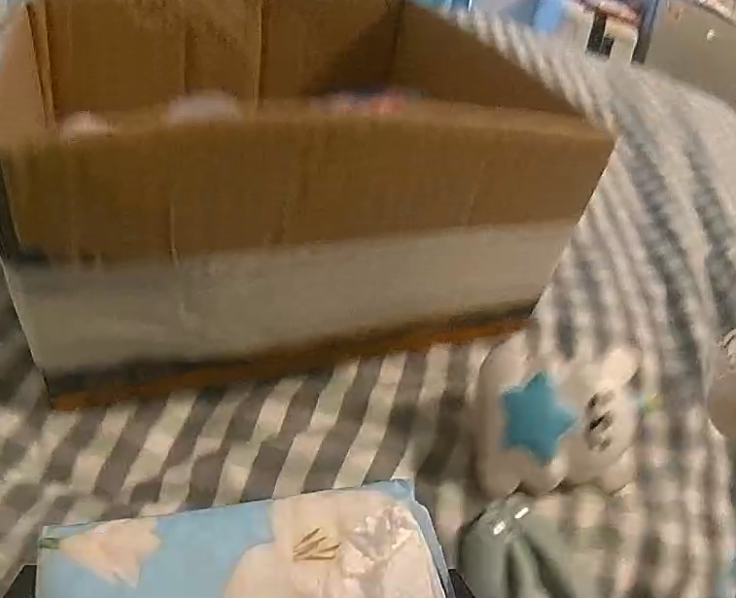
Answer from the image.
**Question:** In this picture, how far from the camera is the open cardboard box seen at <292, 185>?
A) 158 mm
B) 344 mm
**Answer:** A

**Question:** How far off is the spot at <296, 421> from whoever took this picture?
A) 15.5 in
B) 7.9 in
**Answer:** B

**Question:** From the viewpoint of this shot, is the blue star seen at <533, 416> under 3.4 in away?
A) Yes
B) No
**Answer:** B

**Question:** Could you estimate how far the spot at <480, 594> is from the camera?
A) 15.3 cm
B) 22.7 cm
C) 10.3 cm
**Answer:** A

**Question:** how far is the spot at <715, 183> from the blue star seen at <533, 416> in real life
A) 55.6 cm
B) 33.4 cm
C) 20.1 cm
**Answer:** B

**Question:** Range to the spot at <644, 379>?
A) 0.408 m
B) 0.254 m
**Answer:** B

